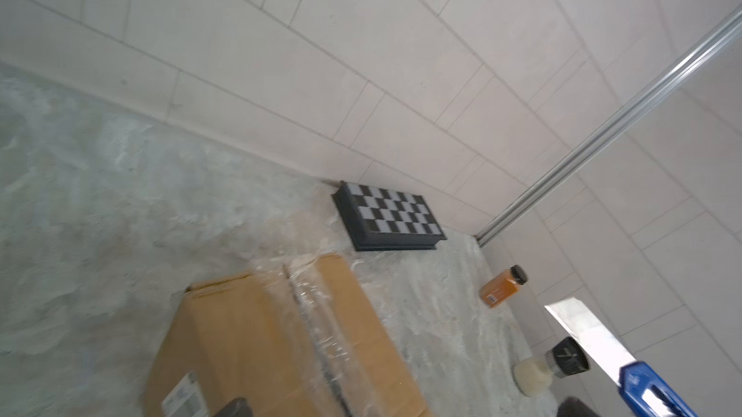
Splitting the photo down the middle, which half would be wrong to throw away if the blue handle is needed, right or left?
right

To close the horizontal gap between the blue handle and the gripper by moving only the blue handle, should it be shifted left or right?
left

